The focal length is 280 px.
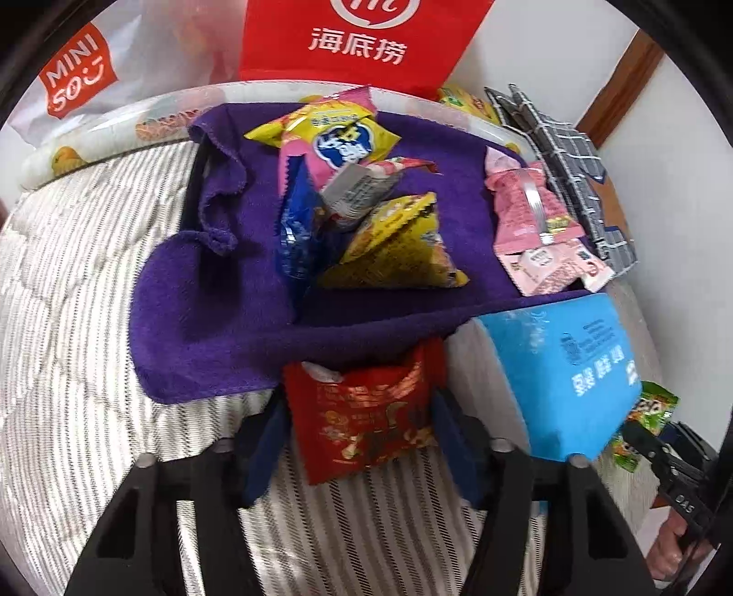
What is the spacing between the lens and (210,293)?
0.111 meters

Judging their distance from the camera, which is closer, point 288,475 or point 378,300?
point 288,475

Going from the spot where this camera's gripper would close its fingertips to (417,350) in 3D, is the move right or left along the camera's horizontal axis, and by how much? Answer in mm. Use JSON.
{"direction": "right", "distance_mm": 24}

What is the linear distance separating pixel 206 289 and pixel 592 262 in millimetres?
282

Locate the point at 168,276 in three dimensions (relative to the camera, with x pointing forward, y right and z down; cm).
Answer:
(8.9, -7.4, -1.6)

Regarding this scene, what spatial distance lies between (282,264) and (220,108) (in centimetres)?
16.2

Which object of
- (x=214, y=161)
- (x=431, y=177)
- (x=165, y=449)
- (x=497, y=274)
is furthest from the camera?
(x=431, y=177)

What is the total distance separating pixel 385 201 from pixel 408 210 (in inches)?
0.94

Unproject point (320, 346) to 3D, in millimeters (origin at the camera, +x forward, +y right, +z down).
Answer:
(101, -15, 10)

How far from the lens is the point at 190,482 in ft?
0.201

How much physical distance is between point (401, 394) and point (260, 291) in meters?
0.085

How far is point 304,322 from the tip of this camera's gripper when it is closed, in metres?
0.043

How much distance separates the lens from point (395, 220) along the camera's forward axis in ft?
0.379

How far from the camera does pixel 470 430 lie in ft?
0.273

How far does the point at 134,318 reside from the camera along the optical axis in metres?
0.084

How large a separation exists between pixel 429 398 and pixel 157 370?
11.1 cm

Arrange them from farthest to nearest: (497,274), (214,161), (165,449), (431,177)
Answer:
(431,177) > (497,274) > (214,161) > (165,449)

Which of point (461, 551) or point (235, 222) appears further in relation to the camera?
point (235, 222)

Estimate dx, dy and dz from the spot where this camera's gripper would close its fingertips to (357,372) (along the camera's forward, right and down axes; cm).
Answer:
(-1.9, -0.2, -1.4)

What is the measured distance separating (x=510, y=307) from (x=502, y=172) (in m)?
0.163

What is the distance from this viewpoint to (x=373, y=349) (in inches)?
4.33

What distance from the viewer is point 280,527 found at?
0.313 ft

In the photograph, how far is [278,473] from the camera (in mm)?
107

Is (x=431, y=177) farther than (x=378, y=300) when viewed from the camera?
Yes

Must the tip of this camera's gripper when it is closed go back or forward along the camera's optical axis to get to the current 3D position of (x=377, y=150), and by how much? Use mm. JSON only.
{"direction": "forward", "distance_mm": 28}

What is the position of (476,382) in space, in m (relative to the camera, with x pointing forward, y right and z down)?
(0.105, 0.046, 0.026)

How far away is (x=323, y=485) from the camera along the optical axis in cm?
11.0
